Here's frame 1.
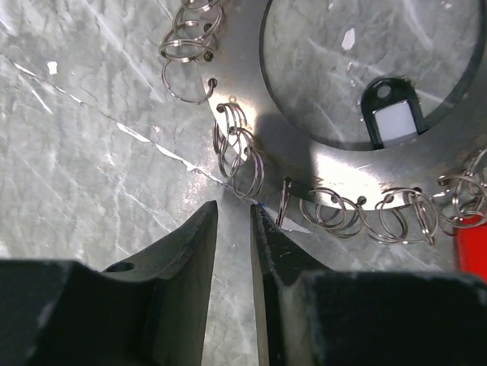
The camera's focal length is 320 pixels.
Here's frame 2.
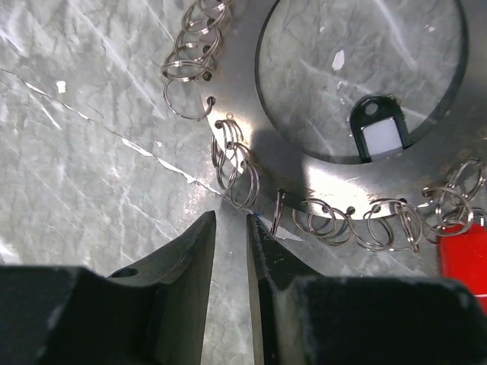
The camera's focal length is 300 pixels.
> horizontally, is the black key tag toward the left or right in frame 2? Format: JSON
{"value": "right"}
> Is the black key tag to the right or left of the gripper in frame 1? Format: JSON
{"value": "right"}
